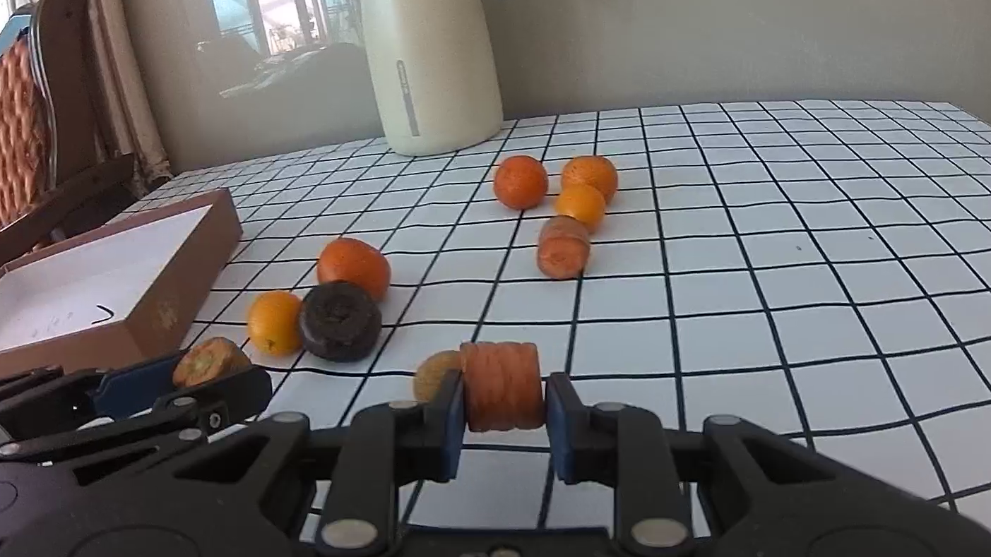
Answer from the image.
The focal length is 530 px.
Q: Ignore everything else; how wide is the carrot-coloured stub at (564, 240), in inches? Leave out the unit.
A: 1.0
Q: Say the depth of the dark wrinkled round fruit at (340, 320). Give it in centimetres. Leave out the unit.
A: 24.4
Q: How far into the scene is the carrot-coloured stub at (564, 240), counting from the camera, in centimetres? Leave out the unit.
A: 27.3
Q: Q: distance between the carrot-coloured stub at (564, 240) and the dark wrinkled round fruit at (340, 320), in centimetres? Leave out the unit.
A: 12.0
